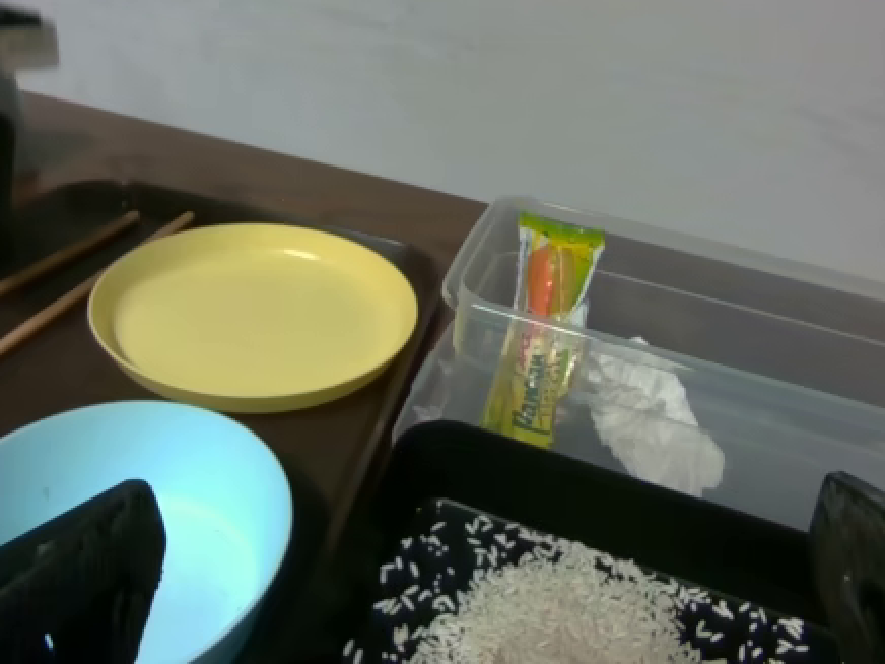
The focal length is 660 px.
Quick one: depth of the round yellow plate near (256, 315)?
A: 23.7 cm
B: 40.4 cm
-> B
left shift needed to align gripper with the snack wrapper?
A: Yes
B: No
-> B
How far ahead, along the approach direction, is the snack wrapper from the gripper fingers?
A: 54.4 cm
B: 37.8 cm
C: 26.3 cm
-> C
Give the lateral move that would center the gripper on the round yellow plate.
A: 13.5 cm to the right
B: 13.5 cm to the left
-> B
